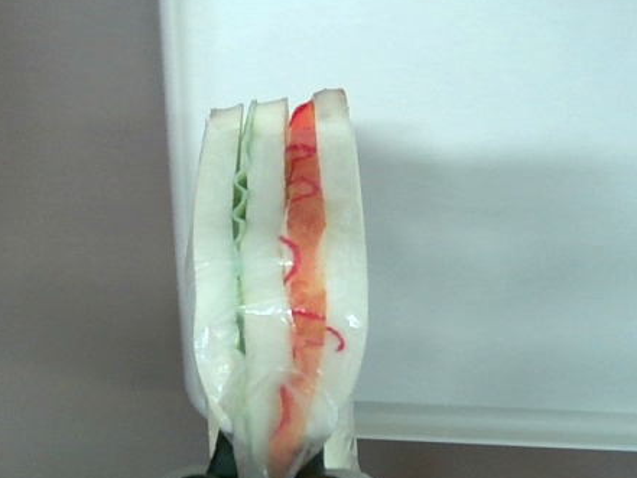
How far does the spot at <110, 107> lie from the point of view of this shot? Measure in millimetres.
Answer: 283 mm
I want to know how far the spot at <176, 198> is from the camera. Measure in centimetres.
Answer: 29.4 cm
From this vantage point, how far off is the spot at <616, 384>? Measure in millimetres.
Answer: 316 mm
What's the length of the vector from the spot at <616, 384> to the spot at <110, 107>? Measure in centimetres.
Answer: 31.4 cm
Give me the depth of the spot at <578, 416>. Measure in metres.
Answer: 0.324 m
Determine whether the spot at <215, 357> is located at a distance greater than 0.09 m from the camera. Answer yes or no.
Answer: yes
